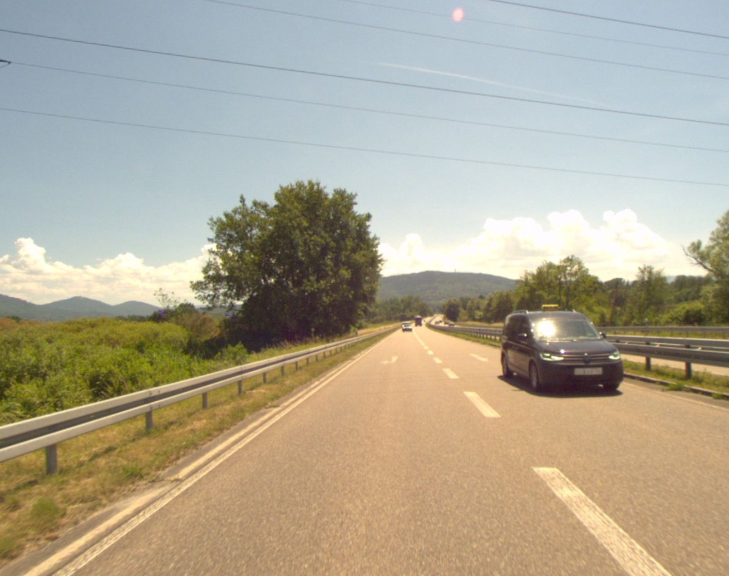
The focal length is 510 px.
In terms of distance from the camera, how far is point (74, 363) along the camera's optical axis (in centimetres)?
1619

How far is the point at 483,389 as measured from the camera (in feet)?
39.7

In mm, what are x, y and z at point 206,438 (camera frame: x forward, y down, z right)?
(7451, 2204, -2281)

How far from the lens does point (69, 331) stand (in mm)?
42142

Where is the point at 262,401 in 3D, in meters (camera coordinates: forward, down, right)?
(10.82, 2.43, -2.13)

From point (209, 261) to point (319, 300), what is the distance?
12.1 meters

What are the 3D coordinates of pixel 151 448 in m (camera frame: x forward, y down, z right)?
(6.91, 2.17, -2.85)

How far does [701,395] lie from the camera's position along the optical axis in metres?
9.26

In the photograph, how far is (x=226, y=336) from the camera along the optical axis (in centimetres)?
5189

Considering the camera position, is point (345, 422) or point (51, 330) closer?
point (345, 422)

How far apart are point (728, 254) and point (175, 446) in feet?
157

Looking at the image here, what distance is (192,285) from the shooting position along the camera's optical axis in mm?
49016

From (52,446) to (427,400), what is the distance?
7133mm

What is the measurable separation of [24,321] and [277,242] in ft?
82.4

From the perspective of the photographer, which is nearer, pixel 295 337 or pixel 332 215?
pixel 295 337

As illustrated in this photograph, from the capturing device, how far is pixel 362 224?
52323mm

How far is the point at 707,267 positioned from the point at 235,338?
4675cm

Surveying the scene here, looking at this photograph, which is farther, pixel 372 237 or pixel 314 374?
pixel 372 237

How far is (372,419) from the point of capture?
28.8ft

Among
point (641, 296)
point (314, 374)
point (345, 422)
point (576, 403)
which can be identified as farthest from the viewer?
point (641, 296)

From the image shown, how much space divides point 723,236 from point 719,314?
732 cm

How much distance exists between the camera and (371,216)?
5541 centimetres

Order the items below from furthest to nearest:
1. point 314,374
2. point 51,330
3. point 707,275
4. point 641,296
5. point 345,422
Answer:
point 641,296, point 707,275, point 51,330, point 314,374, point 345,422
